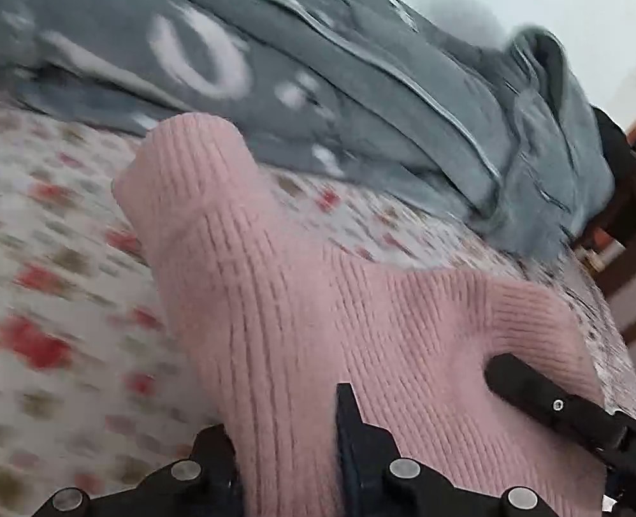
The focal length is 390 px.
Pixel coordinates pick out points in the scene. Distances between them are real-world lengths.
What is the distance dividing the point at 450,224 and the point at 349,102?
25.0cm

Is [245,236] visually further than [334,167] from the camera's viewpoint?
No

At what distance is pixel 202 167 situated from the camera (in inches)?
4.45

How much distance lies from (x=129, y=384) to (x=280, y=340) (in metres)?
0.123

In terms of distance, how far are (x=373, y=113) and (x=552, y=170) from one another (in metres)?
0.341

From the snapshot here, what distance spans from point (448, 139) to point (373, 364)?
0.382m

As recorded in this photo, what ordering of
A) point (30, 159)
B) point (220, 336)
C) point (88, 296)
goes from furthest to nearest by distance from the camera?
point (30, 159)
point (88, 296)
point (220, 336)

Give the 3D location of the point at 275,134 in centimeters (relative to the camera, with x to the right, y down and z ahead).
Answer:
(-3.9, -11.9, 36.1)

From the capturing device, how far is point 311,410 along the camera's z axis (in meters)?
0.088

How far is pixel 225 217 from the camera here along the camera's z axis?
0.348 feet

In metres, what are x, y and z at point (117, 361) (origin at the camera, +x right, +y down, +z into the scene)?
(-0.102, 0.051, 0.176)

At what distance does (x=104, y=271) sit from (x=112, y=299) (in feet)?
0.067

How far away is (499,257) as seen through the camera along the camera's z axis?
1.930ft

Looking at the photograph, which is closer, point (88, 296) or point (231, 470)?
point (231, 470)

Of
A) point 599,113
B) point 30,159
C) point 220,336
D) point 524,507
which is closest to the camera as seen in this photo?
point 524,507

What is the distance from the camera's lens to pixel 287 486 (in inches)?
3.01

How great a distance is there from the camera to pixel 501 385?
159 mm

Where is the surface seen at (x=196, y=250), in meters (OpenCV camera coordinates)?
(-0.032, -0.003, 0.102)

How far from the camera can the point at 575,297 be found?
687mm

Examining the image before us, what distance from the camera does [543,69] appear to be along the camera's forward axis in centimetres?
52.0

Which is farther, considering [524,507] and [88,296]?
[88,296]

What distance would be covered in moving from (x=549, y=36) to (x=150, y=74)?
580 mm

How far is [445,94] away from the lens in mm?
421
